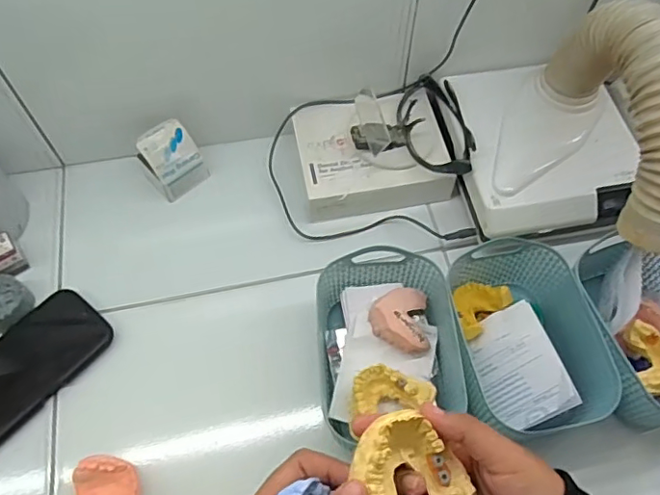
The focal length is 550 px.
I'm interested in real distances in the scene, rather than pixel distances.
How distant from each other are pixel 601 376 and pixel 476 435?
224 millimetres

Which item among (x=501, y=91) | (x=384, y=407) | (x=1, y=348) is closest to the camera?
(x=384, y=407)

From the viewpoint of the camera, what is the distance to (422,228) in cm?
60.1

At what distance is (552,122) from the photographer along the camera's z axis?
1.952ft

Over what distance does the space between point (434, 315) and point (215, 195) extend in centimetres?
28.8

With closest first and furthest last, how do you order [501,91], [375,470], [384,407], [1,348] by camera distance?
[375,470] → [384,407] → [1,348] → [501,91]

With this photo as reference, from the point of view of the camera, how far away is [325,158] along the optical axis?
0.601 m

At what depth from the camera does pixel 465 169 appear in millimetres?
562

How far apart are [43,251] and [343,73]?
37.5cm

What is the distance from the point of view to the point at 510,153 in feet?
1.885

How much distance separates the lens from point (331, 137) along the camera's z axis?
2.013 ft

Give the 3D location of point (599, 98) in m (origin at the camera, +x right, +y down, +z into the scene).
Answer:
(0.303, -0.167, 0.605)

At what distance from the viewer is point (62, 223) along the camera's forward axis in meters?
0.614

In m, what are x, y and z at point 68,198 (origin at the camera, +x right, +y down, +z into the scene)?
(-0.287, -0.054, 0.628)

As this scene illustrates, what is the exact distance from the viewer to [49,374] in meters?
0.532

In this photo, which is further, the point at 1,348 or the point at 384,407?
the point at 1,348

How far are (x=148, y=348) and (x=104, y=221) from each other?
0.149 metres

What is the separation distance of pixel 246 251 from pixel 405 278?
20.9cm

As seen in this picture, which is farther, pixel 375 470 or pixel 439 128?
pixel 439 128

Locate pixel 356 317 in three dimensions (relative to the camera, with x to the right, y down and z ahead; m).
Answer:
(0.025, 0.065, 0.520)

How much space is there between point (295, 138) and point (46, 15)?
0.962 feet

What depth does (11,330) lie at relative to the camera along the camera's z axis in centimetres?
54.4

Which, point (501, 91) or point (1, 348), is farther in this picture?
point (501, 91)
